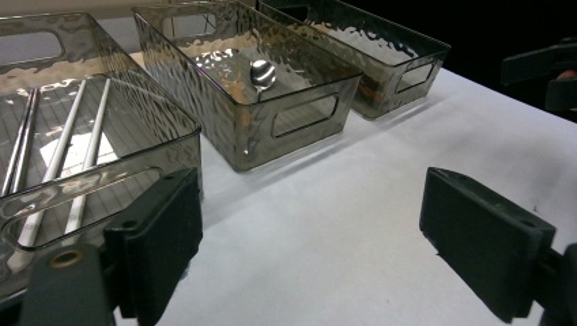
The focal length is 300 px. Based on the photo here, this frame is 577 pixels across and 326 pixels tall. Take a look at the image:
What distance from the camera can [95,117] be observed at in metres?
0.31

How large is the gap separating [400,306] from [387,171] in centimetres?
14.3

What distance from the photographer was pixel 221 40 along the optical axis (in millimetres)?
466

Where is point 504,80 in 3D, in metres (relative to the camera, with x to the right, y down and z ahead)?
(0.217, -0.083, 0.294)

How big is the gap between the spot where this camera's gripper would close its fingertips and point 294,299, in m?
0.12

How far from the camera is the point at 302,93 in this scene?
26.1cm

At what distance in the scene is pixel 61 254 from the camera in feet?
0.20

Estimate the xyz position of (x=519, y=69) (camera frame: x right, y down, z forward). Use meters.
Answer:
(0.224, -0.091, 0.284)

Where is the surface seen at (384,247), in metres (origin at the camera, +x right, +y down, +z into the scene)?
(0.079, 0.070, 0.242)

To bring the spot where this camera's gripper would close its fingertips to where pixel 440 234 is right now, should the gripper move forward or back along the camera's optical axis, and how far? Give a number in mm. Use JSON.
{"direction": "back", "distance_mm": 28}

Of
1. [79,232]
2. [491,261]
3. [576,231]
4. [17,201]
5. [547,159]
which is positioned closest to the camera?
[491,261]

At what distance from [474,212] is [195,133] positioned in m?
0.17

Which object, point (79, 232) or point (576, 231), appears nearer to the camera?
point (79, 232)

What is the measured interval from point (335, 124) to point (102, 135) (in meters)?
0.24

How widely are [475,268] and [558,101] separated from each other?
0.742 ft

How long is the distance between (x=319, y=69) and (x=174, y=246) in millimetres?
317

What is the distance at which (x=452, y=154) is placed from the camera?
353 millimetres

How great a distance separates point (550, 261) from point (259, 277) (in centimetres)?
17.7

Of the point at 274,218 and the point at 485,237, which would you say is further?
the point at 274,218

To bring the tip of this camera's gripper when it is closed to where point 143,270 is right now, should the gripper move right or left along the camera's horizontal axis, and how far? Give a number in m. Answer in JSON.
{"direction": "left", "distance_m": 0.042}

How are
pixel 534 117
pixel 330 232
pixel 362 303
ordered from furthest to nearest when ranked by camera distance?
pixel 534 117
pixel 330 232
pixel 362 303

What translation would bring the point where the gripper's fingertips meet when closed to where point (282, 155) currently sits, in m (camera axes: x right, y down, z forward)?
(-0.016, -0.016, 0.193)

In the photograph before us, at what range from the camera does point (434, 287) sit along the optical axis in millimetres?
222

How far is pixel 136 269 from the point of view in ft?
0.21

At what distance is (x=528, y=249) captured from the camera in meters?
0.06

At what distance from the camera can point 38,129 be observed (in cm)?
28.7

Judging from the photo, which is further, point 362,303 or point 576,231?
point 576,231
